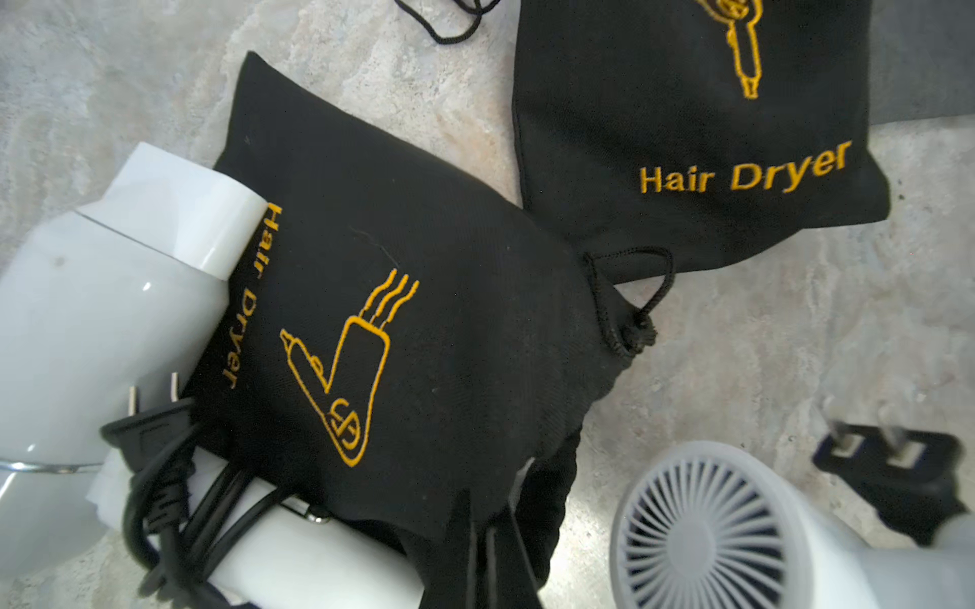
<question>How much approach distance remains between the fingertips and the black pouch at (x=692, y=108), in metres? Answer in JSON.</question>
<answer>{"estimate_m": 0.110}</answer>
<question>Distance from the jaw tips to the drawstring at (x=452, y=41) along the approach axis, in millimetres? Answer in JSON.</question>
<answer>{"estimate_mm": 199}</answer>
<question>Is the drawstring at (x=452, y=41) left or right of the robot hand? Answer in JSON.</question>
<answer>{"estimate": "left"}</answer>
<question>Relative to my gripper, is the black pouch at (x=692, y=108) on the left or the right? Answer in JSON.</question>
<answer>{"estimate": "right"}</answer>
